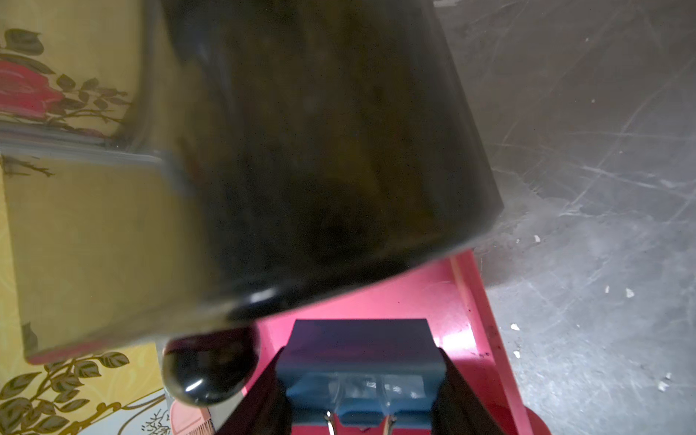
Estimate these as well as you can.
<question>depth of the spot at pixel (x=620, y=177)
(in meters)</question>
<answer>Close to 0.139 meters.</answer>
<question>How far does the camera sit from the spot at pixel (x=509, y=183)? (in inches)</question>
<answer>6.6 inches or so.</answer>
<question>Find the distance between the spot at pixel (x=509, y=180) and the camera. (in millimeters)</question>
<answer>Its depth is about 168 millimeters.</answer>
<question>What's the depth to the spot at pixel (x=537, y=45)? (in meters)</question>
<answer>Roughly 0.158 meters from the viewpoint.</answer>
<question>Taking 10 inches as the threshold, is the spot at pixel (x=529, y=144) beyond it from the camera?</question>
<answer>no</answer>
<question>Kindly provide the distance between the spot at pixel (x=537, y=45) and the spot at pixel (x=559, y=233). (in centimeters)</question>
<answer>It comes to 11.5 centimeters.</answer>
